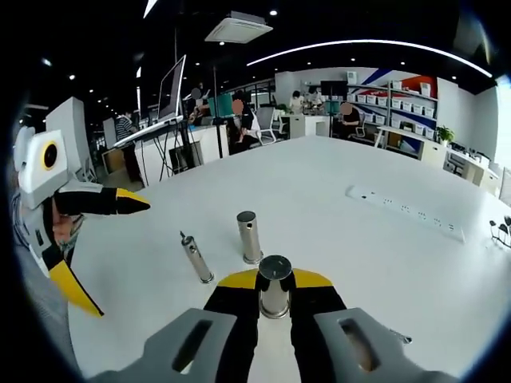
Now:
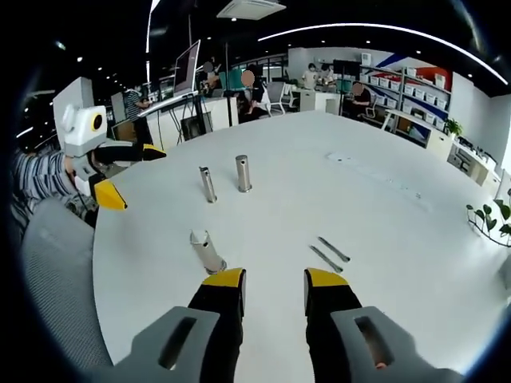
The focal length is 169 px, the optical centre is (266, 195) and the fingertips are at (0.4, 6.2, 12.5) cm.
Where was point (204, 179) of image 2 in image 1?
[189, 256]
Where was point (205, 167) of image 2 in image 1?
[190, 238]
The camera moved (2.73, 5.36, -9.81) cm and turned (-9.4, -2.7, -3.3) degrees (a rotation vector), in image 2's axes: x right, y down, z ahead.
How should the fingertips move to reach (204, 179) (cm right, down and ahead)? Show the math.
In image 1: (189, 256)
Lens distortion: too large to triangulate
Depth: about 25.1 cm
Right of the camera: about -9.7 cm
Down from the camera: about -2.5 cm
Offset = (right, down, depth) - fingertips = (-9.7, -2.5, 25.1) - (0.4, 6.2, 12.5) = (-10.1, -8.7, 12.6) cm
Between the fingers? no
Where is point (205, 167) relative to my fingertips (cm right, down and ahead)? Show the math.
In image 1: (190, 238)
Lens distortion: too large to triangulate
Depth: about 24.8 cm
Right of the camera: about -9.4 cm
Down from the camera: about -4.2 cm
Offset = (right, down, depth) - fingertips = (-9.4, -4.2, 24.8) - (0.4, 6.2, 12.5) = (-9.8, -10.4, 12.3) cm
Between the fingers? no
